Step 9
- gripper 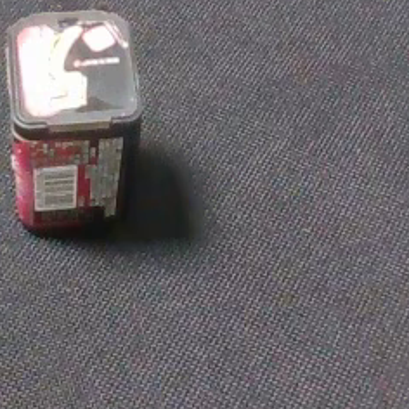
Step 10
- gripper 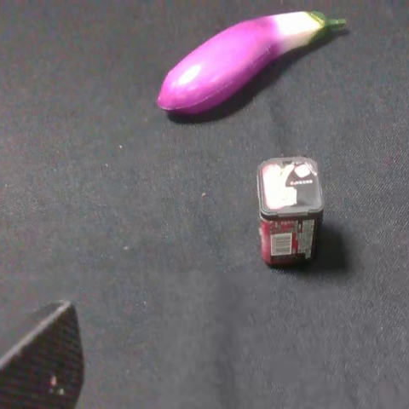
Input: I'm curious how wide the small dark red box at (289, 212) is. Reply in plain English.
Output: Width-wise, the small dark red box at (289, 212) comes in at 4.2 centimetres.
